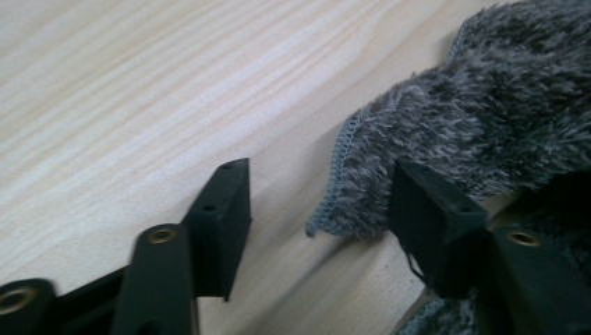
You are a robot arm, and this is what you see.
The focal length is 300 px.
Input: What's farther from the viewpoint: the spot at pixel <68, 288> or the spot at pixel <485, 311>?
Output: The spot at pixel <68, 288>
Input: Depth ordering question: the cloth at <420, 117> in front of the spot at pixel <223, 124> relative to the camera? (Y/N)
Output: Y
Input: What is the true 3D distance from the cloth at <420, 117> to the spot at pixel <92, 211>?
Output: 119 mm
Input: Which has the lower depth value, the spot at pixel <476, 267> or the spot at pixel <233, 45>?
Output: The spot at pixel <476, 267>
Input: Please determine how far apart the spot at pixel <476, 267> and the spot at pixel <485, 311> are.
Output: 9 mm
Input: From where this photo was taken, how far away is the spot at pixel <92, 211>?
Output: 110 mm
Input: How far off is the spot at pixel <35, 201> from whoever took this picture?
Output: 110 mm
